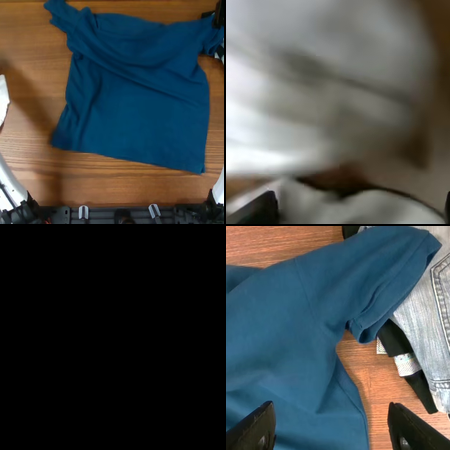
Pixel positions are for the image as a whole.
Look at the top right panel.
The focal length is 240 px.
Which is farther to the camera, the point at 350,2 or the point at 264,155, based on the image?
the point at 264,155

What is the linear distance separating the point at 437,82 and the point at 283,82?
0.185 feet

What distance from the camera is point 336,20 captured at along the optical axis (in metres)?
0.080

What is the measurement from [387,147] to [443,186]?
36mm

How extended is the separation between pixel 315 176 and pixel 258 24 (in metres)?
0.064

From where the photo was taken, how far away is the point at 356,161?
0.103m

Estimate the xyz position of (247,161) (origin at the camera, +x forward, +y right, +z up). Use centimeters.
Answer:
(10.4, -3.8, -2.1)

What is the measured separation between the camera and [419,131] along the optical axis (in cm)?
9.5

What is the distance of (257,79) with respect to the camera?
89 mm

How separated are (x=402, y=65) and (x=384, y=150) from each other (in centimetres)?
3.7

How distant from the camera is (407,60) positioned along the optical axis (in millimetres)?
85

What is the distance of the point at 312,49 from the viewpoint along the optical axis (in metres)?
0.084

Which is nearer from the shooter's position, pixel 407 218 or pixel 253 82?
pixel 253 82

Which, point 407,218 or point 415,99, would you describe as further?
point 407,218

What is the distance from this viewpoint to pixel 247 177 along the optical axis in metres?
0.108

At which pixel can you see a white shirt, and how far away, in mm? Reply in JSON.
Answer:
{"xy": [238, 81], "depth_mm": 90}

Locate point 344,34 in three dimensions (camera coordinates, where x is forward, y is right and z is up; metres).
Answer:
(0.082, 0.002, 0.026)

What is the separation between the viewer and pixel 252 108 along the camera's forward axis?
0.309 ft
